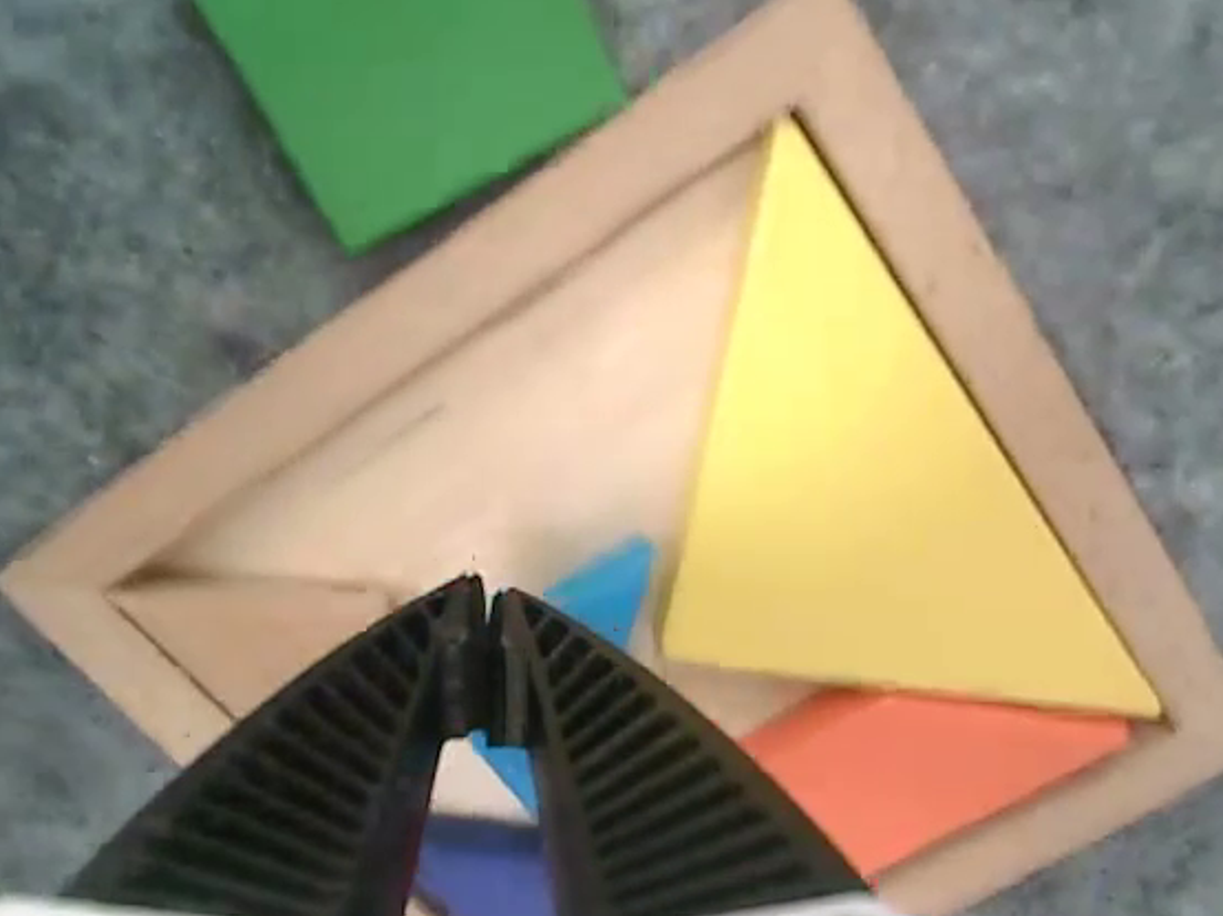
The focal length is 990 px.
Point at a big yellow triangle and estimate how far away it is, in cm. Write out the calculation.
Location: (875, 499)
Opposite edges: (658, 614), (978, 414)
Apparent size = √((978 − 658)² + (614 − 414)²) = 377 px
Physical size ≈ 4.7 cm
Distance = focal length × physical size ÷ apparent size = 990 × 4.7 ÷ 377 = 12.3 cm
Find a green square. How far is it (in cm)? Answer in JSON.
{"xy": [400, 58], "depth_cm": 10.8}
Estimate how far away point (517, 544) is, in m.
0.132
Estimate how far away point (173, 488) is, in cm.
12.6
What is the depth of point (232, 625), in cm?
12.9
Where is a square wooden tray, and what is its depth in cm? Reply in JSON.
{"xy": [391, 347], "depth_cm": 12.1}
